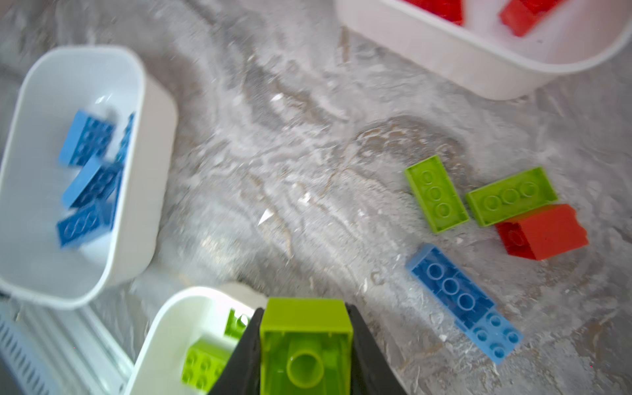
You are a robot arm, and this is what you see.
Q1. Could you estimate how far the lime green lego at pixel <306, 318> is from the camera (inches)?
A1. Approximately 3.1 in.

Q2. Could you estimate how far the spot at pixel <39, 288> is from the camera (inches)?
A2. Approximately 8.7 in.

Q3. Could you estimate how far the spot at pixel <294, 285> is from the camera (inches)?
A3. Approximately 9.3 in.

Q4. Could you estimate how far the spot at pixel <423, 97> is from the camera (inches)?
A4. Approximately 9.2 in.

Q5. Could you estimate how far the spot at pixel <208, 217> is from the camera (inches)?
A5. Approximately 10.3 in.

Q6. Could you estimate how far the spot at pixel <531, 262> is from the camera (inches)?
A6. Approximately 8.0 in.

Q7. What's the camera's distance to the spot at pixel <301, 166> (inches)?
A7. Close to 9.8 in.

